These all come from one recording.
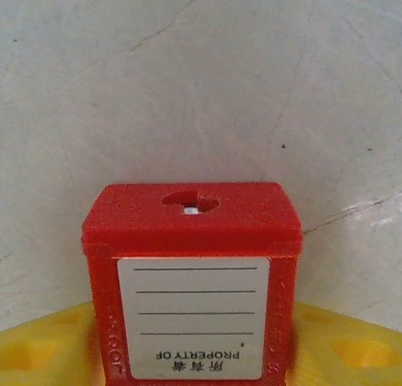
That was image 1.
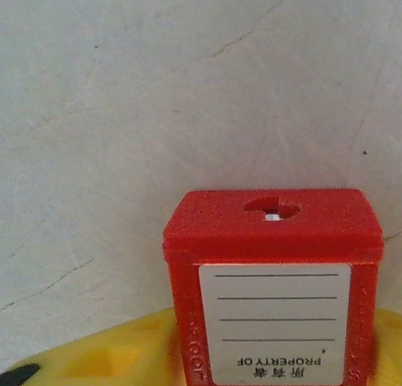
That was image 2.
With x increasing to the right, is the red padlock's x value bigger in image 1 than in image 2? no
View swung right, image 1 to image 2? no
